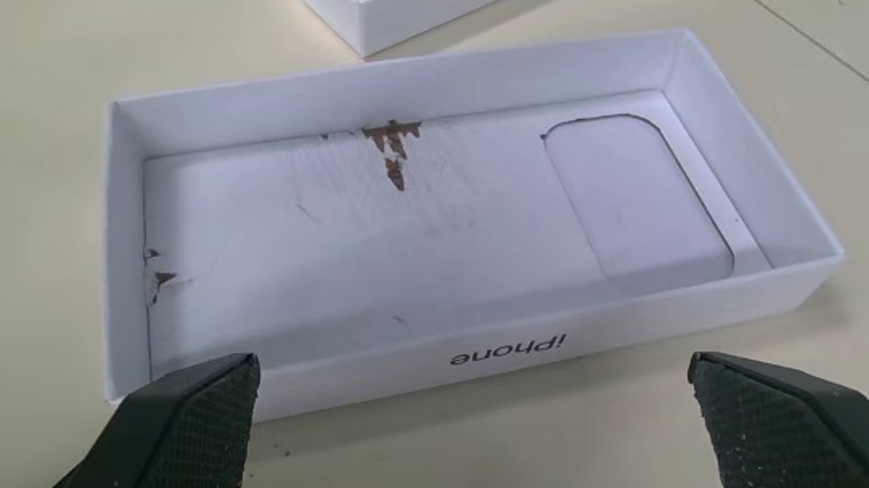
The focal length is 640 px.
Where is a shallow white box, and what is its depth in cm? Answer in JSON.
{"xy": [542, 204], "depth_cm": 22.7}
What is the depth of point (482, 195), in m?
0.23
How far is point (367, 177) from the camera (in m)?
0.23
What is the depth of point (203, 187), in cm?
21.9
